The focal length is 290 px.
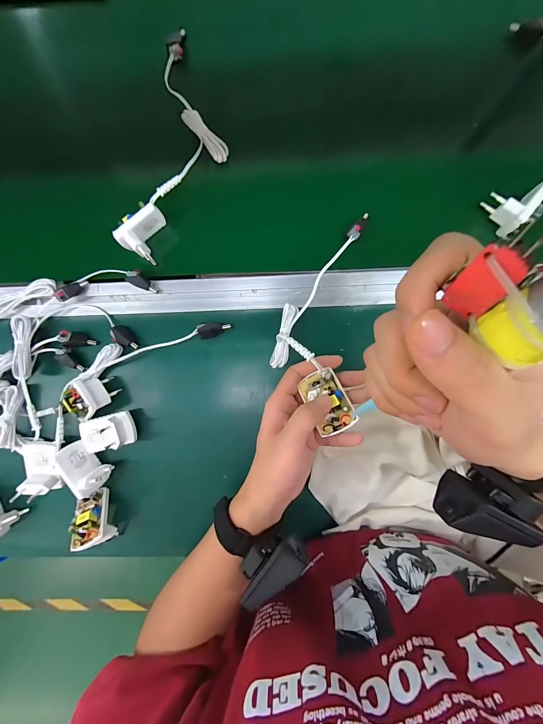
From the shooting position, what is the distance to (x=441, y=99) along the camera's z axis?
0.394 meters

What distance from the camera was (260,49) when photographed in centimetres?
41.1

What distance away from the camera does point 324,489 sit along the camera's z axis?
0.327 meters

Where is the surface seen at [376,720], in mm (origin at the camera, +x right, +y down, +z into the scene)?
(65, 221, 179)

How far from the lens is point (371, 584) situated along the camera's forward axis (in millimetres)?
278

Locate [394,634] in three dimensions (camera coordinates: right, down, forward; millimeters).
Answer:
(94, 208, 223)

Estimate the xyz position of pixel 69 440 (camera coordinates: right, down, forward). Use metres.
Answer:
(-0.243, 0.094, 0.350)

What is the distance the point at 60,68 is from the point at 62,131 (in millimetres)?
100

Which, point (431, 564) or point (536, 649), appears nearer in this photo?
point (536, 649)

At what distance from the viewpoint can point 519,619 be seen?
195mm

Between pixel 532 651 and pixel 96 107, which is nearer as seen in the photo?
pixel 532 651

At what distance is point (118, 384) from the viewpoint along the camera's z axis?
36.9cm

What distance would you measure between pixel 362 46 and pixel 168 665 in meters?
0.762

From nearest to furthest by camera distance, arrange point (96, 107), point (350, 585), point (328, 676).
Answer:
point (328, 676), point (350, 585), point (96, 107)

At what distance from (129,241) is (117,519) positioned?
0.336 metres

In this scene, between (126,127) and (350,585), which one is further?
(126,127)

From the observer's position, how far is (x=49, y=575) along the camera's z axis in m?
1.308

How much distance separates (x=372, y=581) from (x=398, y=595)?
3.1cm

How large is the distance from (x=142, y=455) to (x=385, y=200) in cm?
52.9

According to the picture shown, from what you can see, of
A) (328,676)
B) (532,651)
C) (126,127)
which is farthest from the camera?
(126,127)

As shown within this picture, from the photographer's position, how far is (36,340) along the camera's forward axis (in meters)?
0.355

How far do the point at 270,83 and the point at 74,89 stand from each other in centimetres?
45.2

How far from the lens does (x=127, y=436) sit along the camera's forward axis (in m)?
0.340
